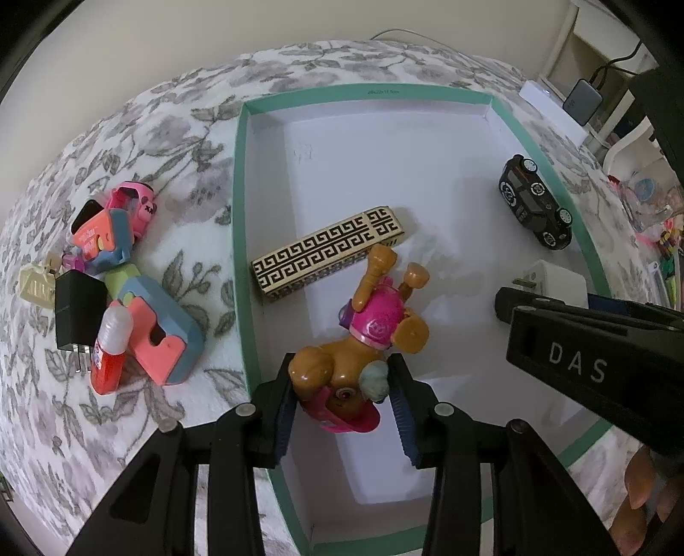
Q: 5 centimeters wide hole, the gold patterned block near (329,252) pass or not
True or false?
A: True
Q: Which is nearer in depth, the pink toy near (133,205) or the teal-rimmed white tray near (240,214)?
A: The teal-rimmed white tray
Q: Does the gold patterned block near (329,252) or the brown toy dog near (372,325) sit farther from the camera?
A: The gold patterned block
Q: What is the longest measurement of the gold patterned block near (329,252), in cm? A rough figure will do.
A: About 8 centimeters
